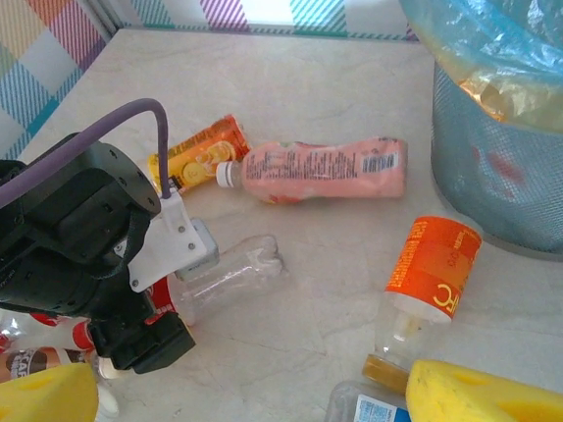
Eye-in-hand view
Would the bin located at column 494, row 167 remain out ahead of the end effector after it moves 0.5 m forward?
nope
how far the orange bottle located at column 431, row 259 from gripper fingers
Round it.
Distance from the claw tips to the orange bottle located at column 431, row 259 is estimated at 0.27 m.
distance left right from fingers to the bin located at column 494, row 167? Round it.
The lateral move that lines the hand up with the bin located at column 494, row 167 is 0.18 m right.
